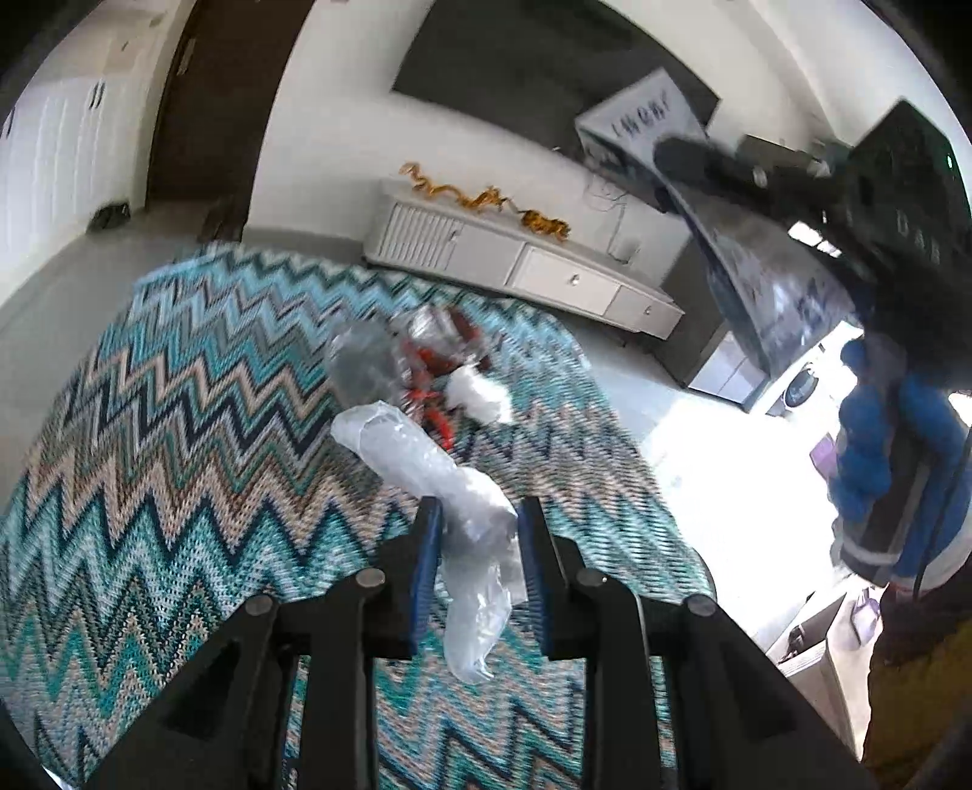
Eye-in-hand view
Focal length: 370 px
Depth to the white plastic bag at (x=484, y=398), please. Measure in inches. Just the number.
14.1
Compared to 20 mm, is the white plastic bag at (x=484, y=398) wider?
Yes
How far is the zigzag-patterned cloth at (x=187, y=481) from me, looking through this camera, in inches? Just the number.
7.6
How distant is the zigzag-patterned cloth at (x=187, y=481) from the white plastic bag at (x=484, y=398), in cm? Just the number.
26.8
